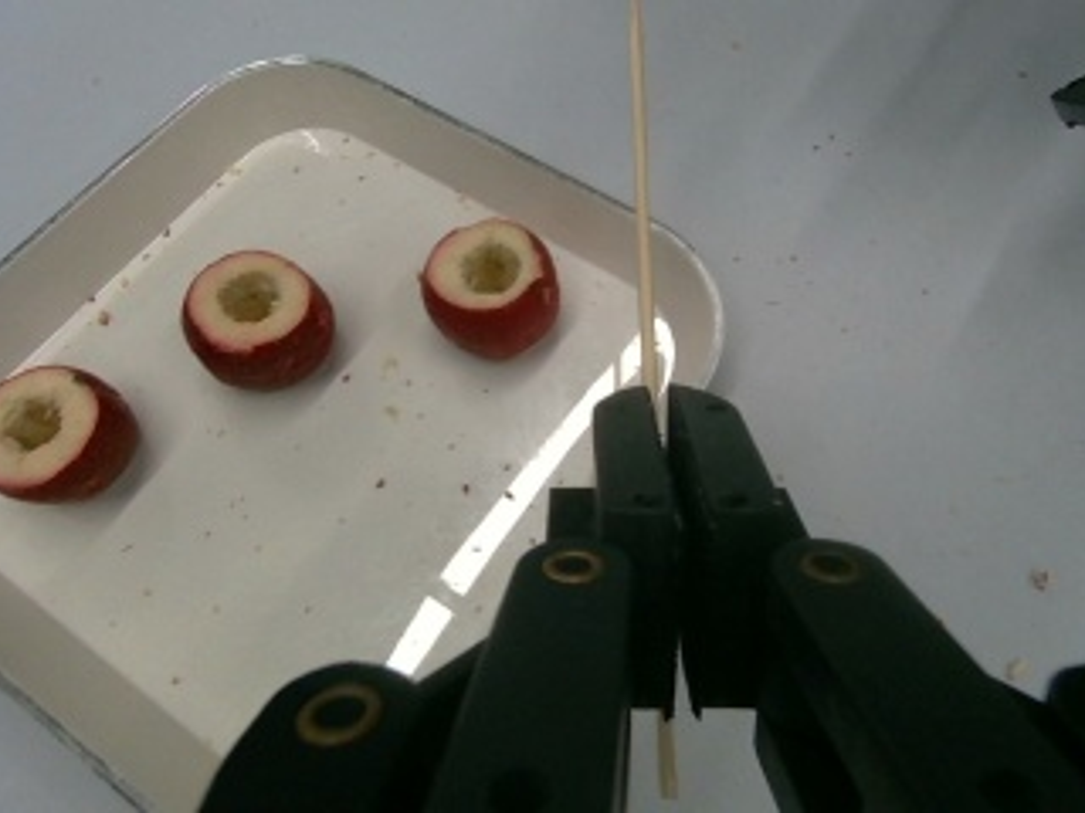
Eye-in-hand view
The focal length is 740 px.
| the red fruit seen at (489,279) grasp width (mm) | 31 |
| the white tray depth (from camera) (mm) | 158 |
